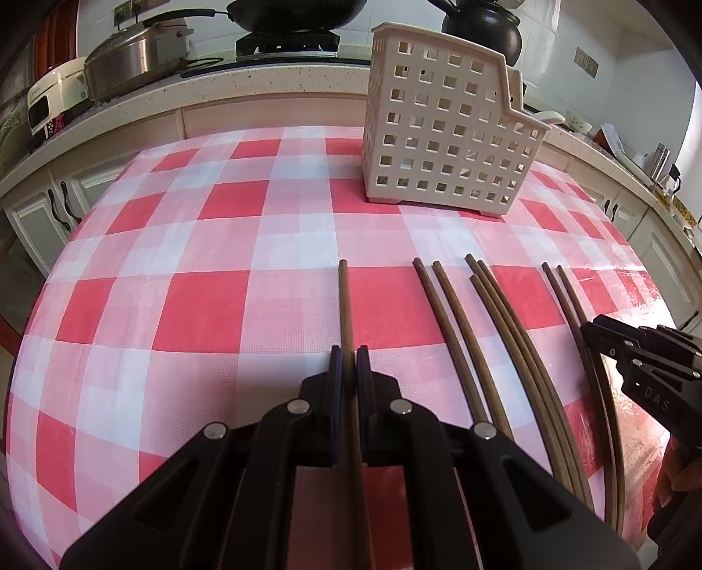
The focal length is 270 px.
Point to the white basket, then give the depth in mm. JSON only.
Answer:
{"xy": [442, 131], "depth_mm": 165}

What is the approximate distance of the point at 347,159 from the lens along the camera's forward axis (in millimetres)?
270

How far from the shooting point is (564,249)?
219 millimetres

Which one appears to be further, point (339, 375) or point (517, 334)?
point (517, 334)

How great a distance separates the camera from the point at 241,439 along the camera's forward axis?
6.6 cm

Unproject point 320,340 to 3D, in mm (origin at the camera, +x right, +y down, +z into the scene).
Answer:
(-15, 27, 137)

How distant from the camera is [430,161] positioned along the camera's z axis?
18.6 cm

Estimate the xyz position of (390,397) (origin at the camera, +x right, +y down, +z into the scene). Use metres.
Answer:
(0.013, 0.036, 0.083)

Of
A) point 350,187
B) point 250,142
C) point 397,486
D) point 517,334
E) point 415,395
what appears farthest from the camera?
point 250,142

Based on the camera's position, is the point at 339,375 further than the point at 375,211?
No

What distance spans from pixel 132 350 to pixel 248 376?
3.08 inches

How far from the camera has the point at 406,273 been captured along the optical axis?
0.17m

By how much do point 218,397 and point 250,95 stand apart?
364 millimetres

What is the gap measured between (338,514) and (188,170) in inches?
13.00

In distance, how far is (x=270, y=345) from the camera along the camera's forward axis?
0.13 meters

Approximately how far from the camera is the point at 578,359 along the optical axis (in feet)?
0.45

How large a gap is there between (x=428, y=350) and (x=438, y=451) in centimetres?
8.6

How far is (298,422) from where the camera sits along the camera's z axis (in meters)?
0.07
